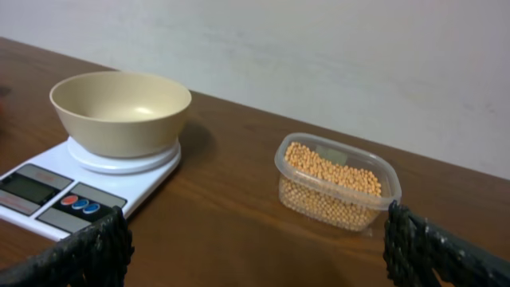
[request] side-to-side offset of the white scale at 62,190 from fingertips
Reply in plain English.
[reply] The left-right offset of the white scale at 62,190 with respect to the end effector is 21.5 cm to the left.
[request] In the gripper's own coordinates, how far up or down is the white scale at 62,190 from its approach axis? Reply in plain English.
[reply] The gripper's vertical error to the white scale at 62,190, expressed in its own frame, is 9.8 cm down.
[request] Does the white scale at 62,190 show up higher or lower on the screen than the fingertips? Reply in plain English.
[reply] The white scale at 62,190 is higher in the picture.
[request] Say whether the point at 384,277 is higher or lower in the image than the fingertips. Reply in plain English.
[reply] In the image, the point at 384,277 appears lower than the fingertips.
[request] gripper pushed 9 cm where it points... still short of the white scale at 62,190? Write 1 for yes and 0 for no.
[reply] 1
